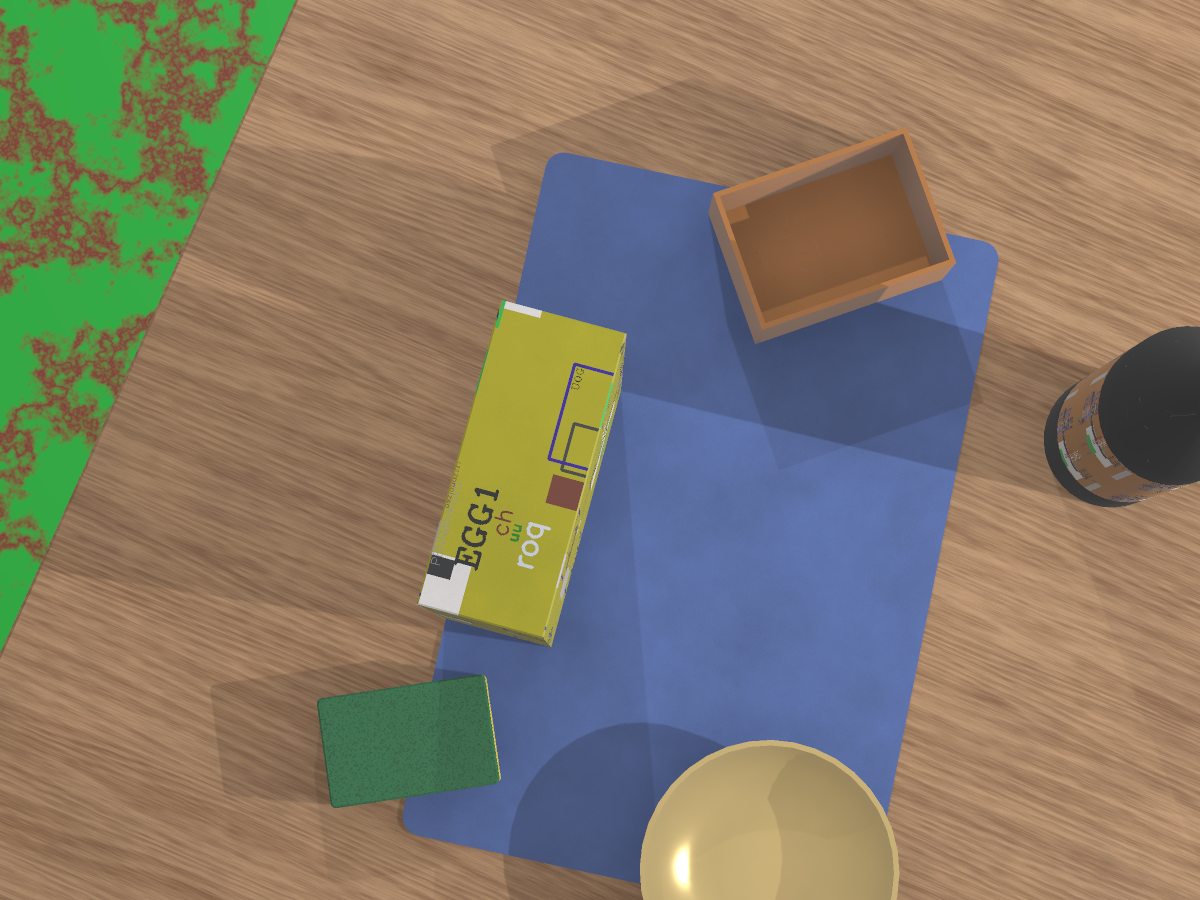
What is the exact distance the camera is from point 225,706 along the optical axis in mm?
1375

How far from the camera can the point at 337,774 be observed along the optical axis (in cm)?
134.5

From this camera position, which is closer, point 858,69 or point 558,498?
point 558,498

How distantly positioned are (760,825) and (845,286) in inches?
12.12

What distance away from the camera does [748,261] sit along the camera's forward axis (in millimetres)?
1397

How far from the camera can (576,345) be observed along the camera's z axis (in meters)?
1.17

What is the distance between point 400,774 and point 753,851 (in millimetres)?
201

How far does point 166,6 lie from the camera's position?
211.0 centimetres

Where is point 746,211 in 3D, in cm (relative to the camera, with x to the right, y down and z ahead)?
(8.4, -13.6, 139.9)

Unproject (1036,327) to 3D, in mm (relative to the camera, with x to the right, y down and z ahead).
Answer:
(249, -70, 1398)

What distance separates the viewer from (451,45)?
1.41m

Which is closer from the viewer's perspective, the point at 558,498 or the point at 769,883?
the point at 558,498

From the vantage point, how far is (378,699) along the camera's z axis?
134.9 centimetres

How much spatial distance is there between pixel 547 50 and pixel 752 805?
1.464 feet

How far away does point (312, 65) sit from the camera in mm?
1411

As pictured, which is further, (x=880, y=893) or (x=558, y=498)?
(x=880, y=893)

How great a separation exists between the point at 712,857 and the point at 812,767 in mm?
76

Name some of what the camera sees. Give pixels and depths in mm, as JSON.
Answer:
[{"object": "box", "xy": [525, 474], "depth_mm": 1160}, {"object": "bin", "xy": [831, 235], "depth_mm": 1398}]
